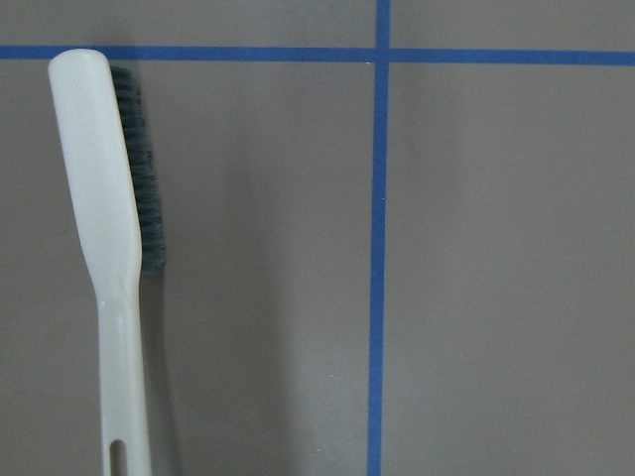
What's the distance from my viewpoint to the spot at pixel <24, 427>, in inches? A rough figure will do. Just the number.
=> 13
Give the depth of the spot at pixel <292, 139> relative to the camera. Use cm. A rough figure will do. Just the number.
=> 33
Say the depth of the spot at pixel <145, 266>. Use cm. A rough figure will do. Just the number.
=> 33
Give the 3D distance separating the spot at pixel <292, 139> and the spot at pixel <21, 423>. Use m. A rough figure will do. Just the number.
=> 0.29
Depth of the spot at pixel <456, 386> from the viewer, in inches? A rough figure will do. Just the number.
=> 13
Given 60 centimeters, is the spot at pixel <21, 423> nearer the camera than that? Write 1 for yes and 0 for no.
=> 1
